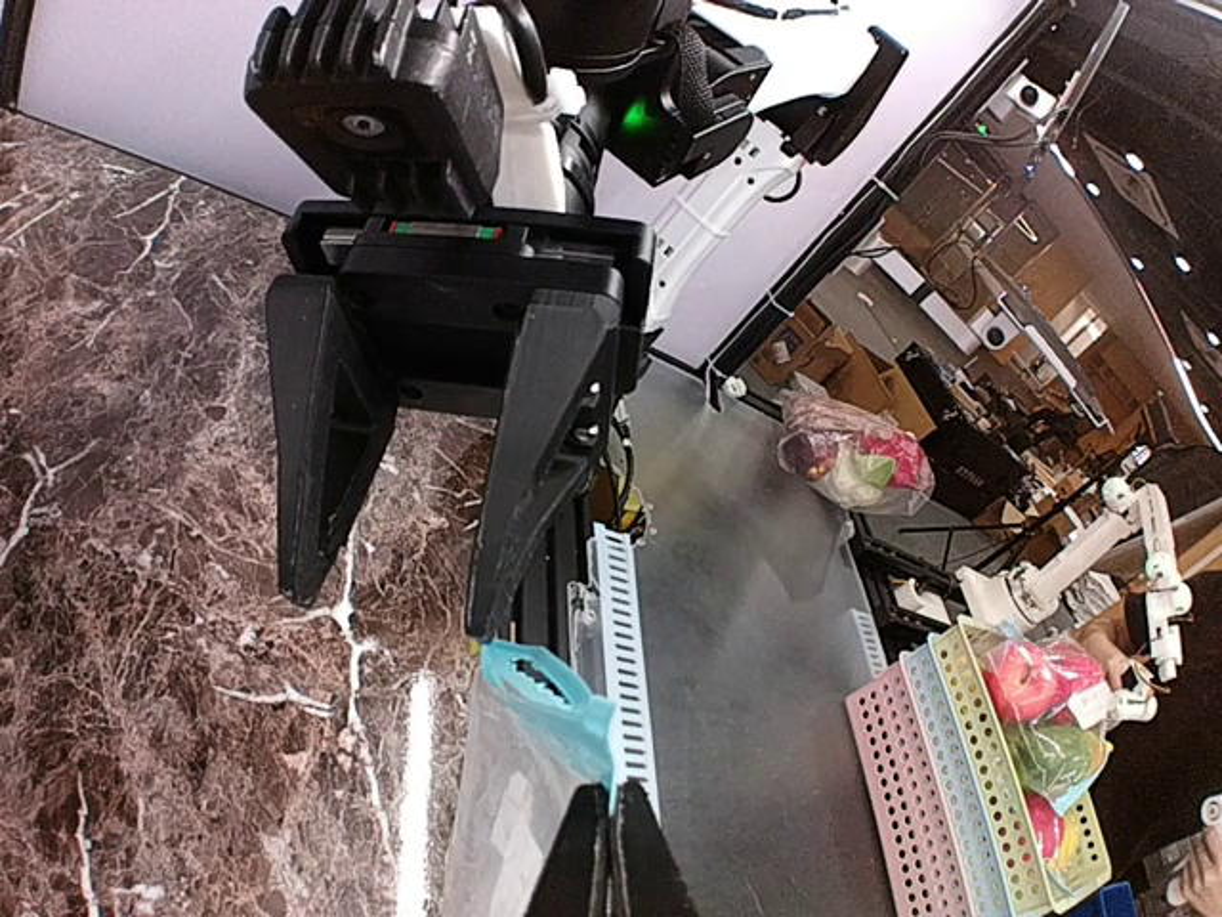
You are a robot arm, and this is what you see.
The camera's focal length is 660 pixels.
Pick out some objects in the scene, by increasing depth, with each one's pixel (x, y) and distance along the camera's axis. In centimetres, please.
bag of fruit: [1051, 698], 45.6 cm
pink plastic basket: [923, 862], 46.2 cm
yellow plastic basket: [957, 652], 52.2 cm
cardboard box: [835, 346], 314.9 cm
cardboard box: [865, 381], 319.5 cm

